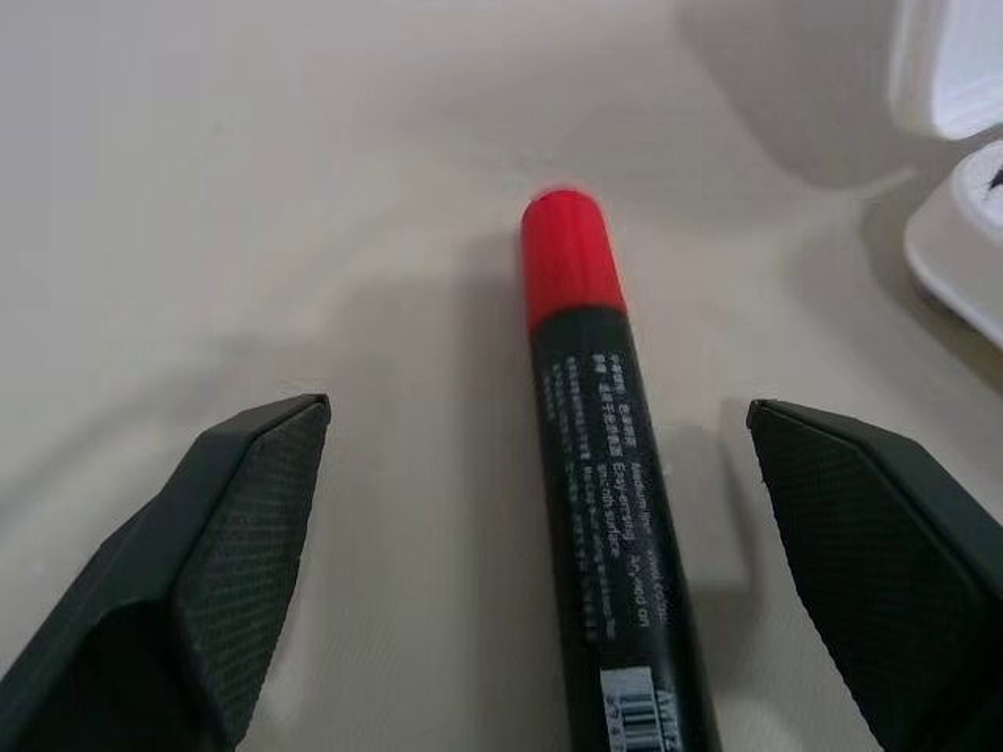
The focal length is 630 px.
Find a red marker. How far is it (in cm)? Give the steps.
Location: (591, 445)
Opposite edges: (544, 484), (661, 466)
Apparent span = sqrt((661 - 544)^2 + (484 - 466)^2) = 118 px
True span ≈ 1.8 cm
Distance from the camera = focal length * true span / apparent span = 630 * 1.8 / 118 = 9.6 cm
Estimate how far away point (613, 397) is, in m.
0.099
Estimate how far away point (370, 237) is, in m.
0.138
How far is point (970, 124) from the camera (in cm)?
11.2
